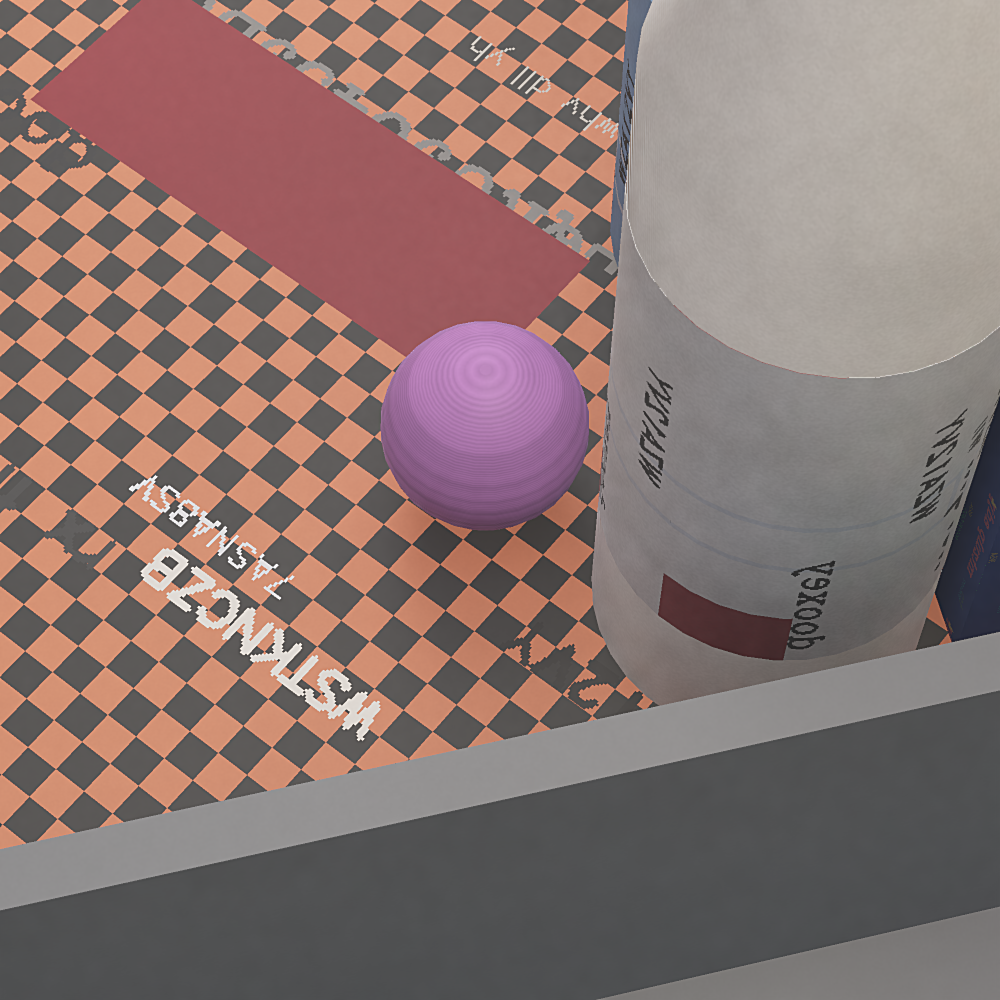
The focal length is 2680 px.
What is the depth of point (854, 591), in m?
0.533
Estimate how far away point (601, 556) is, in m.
0.581
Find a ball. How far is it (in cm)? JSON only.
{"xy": [484, 425], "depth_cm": 57.9}
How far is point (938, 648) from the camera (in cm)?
46.9
